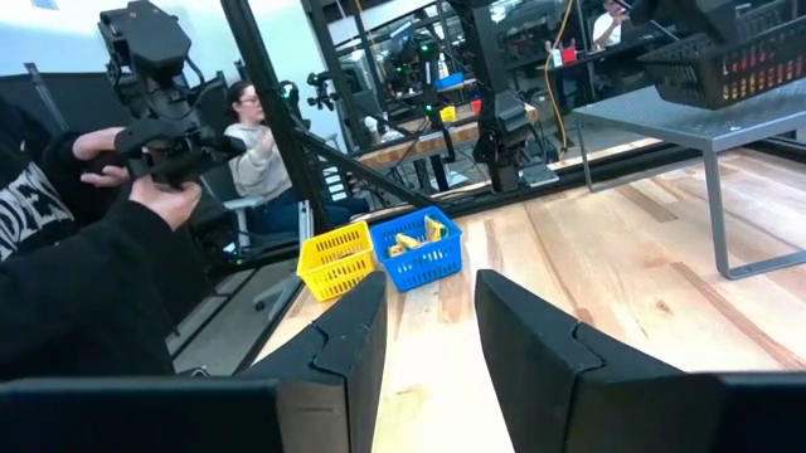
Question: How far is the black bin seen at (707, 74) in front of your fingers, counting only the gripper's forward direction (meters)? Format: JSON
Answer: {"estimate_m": 0.289}

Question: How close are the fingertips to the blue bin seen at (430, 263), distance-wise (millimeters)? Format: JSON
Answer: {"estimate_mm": 433}

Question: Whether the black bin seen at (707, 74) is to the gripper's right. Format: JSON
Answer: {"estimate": true}

